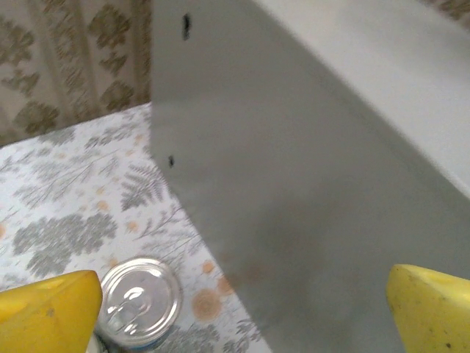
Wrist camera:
[INFO] forward reach from fingertips to the lid at pixel 141,307: 130 millimeters
[INFO] the lid at pixel 141,307 sideways correction: 99 millimeters to the left
[INFO] gripper-frame up/down to the lid at pixel 141,307: 171 millimeters down
